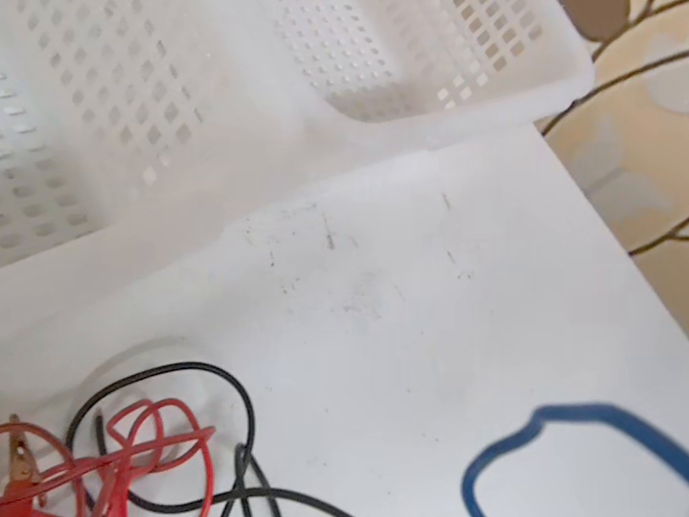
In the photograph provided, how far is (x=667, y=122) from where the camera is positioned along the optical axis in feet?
1.94

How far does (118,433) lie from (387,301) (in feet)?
0.59

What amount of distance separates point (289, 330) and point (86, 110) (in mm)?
141

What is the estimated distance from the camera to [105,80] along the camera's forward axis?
0.28 m

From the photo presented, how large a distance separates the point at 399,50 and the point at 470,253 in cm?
15.3

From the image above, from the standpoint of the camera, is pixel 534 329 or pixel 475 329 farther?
pixel 534 329

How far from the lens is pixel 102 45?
0.914 feet

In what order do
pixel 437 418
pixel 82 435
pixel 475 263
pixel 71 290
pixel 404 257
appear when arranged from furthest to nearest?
pixel 475 263, pixel 404 257, pixel 437 418, pixel 82 435, pixel 71 290

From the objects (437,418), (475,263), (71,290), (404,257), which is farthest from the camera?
(475,263)

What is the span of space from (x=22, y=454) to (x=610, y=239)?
49.8 cm

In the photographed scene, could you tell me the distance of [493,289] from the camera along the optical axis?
44.7 centimetres

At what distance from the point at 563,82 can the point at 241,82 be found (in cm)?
22.4

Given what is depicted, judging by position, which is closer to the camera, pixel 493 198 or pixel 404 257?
pixel 404 257

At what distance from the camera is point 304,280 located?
35.3 centimetres

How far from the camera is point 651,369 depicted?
516mm

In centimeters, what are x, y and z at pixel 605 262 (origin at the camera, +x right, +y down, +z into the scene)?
(21.0, 0.4, 54.6)

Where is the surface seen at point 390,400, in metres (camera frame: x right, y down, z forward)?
(0.024, 0.073, 0.351)

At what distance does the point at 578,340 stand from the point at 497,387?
0.10 meters

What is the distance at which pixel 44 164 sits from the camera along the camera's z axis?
286 mm

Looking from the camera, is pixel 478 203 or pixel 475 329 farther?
pixel 478 203

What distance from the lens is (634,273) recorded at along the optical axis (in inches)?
22.32

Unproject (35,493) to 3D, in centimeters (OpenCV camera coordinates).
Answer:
(-10.2, 7.3, 20.0)

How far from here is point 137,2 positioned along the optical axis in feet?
0.87
